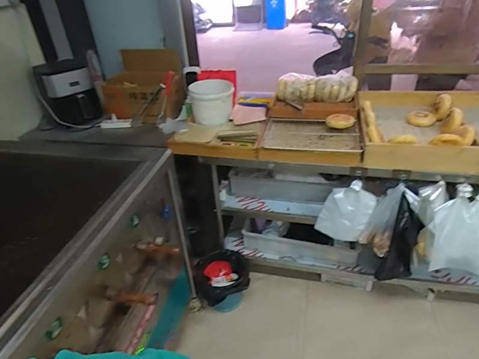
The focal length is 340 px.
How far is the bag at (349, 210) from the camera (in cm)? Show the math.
Endpoints: (360, 180), (332, 238)
True span ≈ 26.8 cm
Span in the image = √((360 − 332)² + (238 − 180)²) = 64 px
Distance from the camera = focal length × true span ÷ span in the image = 340 × 26.8 ÷ 64 = 142.4 cm
